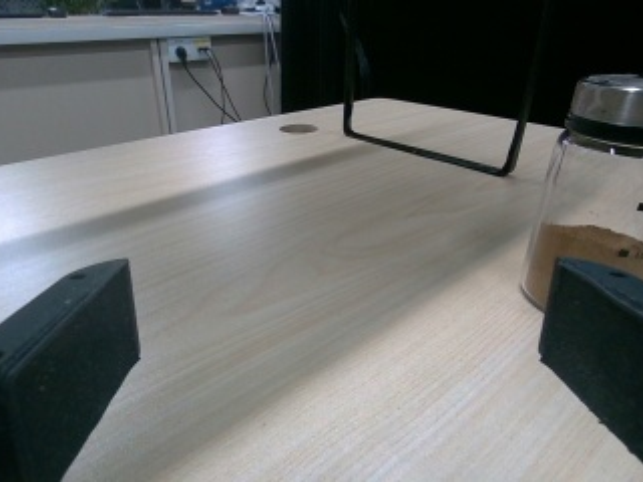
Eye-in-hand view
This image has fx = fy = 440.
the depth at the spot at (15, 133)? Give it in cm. 133.4 cm
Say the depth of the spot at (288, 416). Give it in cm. 16.2 cm
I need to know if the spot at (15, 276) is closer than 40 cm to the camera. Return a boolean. true
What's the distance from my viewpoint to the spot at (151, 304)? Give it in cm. 22.1 cm
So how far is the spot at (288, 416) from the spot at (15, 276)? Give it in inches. 7.4 in
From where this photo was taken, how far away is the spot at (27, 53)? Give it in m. 1.276 m
